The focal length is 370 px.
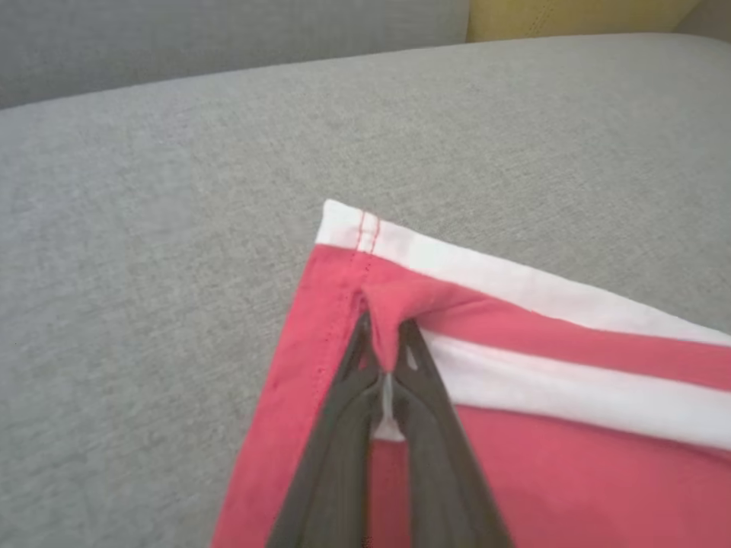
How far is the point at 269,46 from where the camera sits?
282 mm

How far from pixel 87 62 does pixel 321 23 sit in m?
0.16

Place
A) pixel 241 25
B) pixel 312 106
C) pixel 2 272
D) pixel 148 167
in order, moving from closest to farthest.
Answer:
pixel 2 272 → pixel 148 167 → pixel 312 106 → pixel 241 25

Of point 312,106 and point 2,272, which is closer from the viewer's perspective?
point 2,272

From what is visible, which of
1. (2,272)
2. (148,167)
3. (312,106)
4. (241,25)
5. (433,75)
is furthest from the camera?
(241,25)

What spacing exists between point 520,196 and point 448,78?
0.230 feet

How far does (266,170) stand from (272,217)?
0.02m

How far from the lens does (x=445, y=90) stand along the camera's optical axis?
0.541 ft

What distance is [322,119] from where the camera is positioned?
14.1 cm

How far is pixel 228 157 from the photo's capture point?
0.12 metres

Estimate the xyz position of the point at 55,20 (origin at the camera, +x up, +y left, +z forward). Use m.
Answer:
(0.147, 0.179, 0.217)

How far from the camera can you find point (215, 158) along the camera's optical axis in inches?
4.85

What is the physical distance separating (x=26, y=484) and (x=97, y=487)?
1.4cm

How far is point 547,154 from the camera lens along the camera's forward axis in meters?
0.16

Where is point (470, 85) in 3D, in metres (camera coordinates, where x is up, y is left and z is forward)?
(0.087, -0.049, 0.171)

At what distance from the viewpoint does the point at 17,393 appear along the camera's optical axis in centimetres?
8.2

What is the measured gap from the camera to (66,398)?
84 millimetres

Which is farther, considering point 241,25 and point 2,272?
point 241,25

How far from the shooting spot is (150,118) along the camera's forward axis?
0.13 m

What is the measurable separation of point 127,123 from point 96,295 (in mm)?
64

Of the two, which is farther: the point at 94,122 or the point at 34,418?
the point at 94,122

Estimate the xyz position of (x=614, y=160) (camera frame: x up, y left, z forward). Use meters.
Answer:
(0.053, -0.115, 0.166)

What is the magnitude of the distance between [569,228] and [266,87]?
0.419 feet
